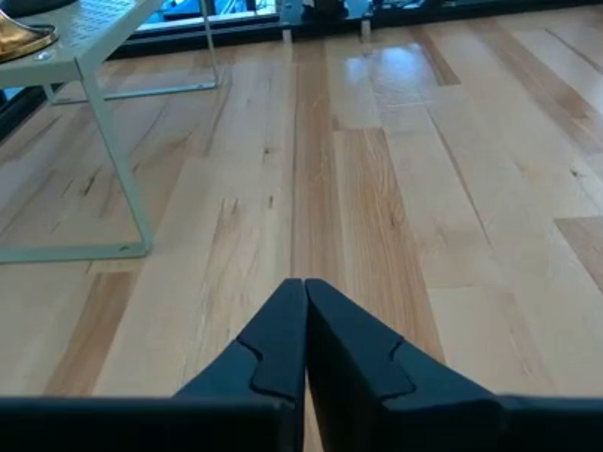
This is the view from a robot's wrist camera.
Compute the depth of the spot at pixel [291, 9] in camera coordinates.
A) 27.0 in
B) 53.7 in
Answer: A) 27.0 in
Which lies at the greater depth: the spot at pixel [352, 116] or the spot at pixel [475, 55]?
A) the spot at pixel [352, 116]
B) the spot at pixel [475, 55]
Answer: B) the spot at pixel [475, 55]
The spot at pixel [457, 370] or the spot at pixel [499, 112], which one's closer?
A) the spot at pixel [457, 370]
B) the spot at pixel [499, 112]
Answer: A) the spot at pixel [457, 370]
the depth at the spot at pixel [225, 149]?
A) 80.8 in
B) 17.6 in
C) 37.7 in
D) 173.2 in
Answer: B) 17.6 in
